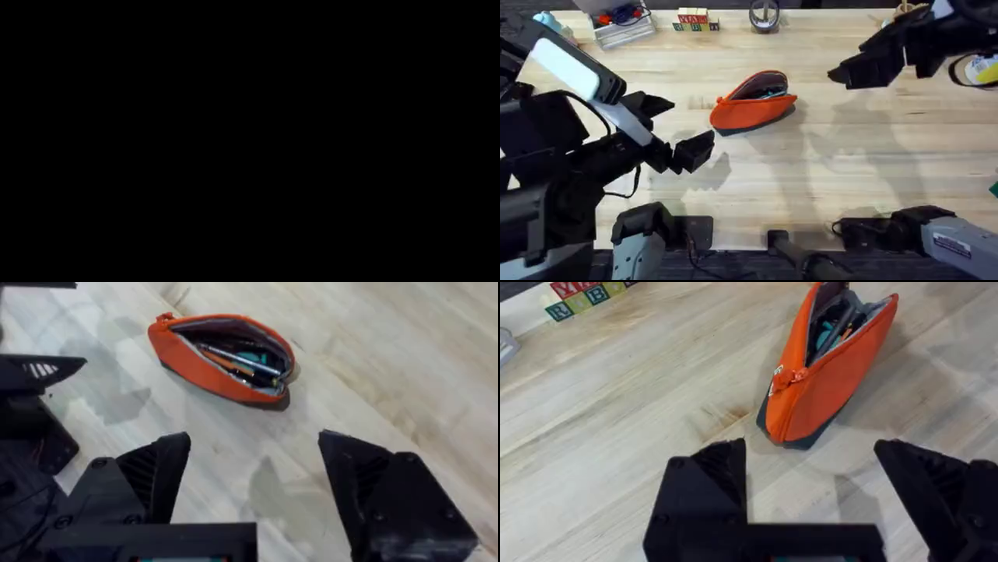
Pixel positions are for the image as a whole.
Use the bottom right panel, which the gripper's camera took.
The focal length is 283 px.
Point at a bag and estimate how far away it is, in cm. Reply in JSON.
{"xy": [827, 367], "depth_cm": 30.0}
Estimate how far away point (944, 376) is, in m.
0.384
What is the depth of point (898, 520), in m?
0.318
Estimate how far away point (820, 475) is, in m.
0.340
